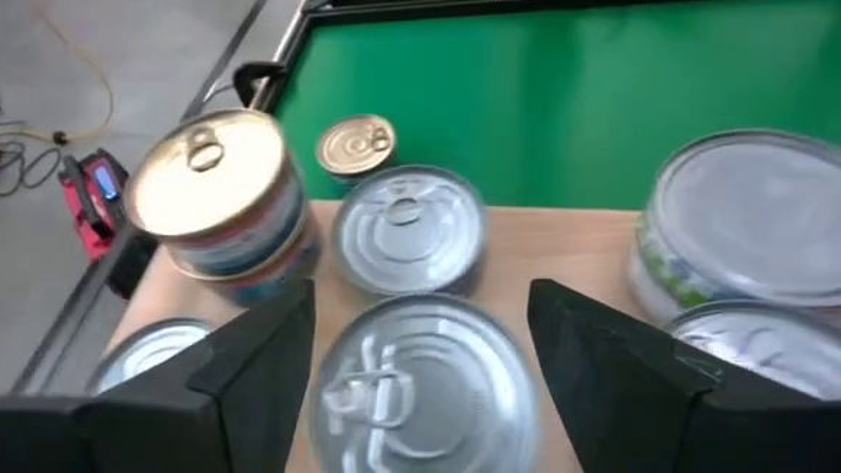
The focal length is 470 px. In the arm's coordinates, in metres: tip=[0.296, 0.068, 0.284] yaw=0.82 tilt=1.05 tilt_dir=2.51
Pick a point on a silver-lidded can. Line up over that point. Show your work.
Silver-lidded can: at (419, 385)
Spot straight below the gripper: (451, 396)
Error right in the image ≈ -0.011 m
Error up in the image ≈ 0.007 m
Image right, in the arm's axes = (cos(yaw), sin(yaw)) = (cos(0.82), sin(0.82)) = (0.682, 0.731)
Image up, in the arm's axes = (-sin(yaw), cos(yaw)) = (-0.731, 0.682)
Move = error right * image right + error up * image up = -0.011 * (0.682, 0.731) + 0.007 * (-0.731, 0.682) = (-0.013, -0.003) m
New position = tip + move = (0.296, 0.068) + (-0.013, -0.003) = (0.283, 0.065) m
Distance to move = sqrt((-0.013)^2 + (-0.003)^2) = 0.013 m
Lined up to begin with (within 0.02 m)? 0.013 < 0.02, so yes
